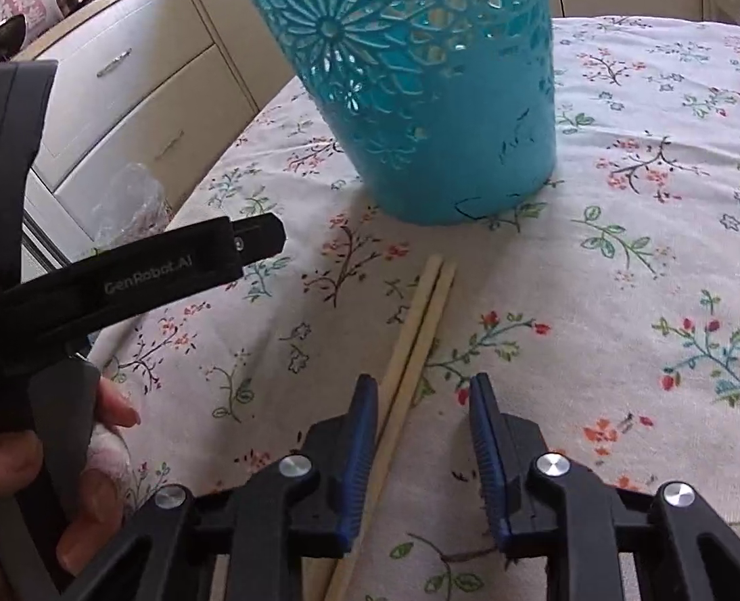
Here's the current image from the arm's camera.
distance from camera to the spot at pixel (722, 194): 129 millimetres
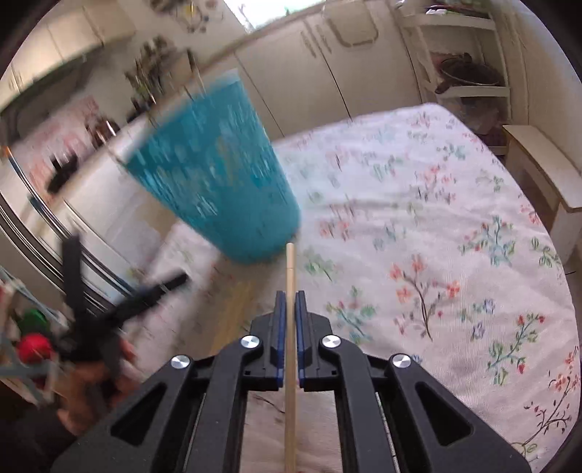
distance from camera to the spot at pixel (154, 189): 151 millimetres
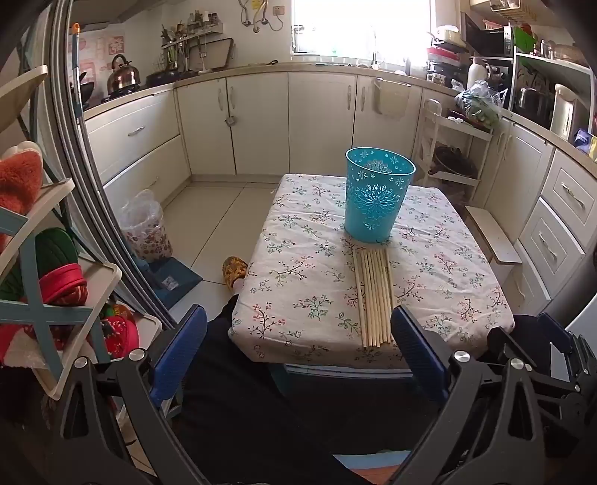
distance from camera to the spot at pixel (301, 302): 337 millimetres
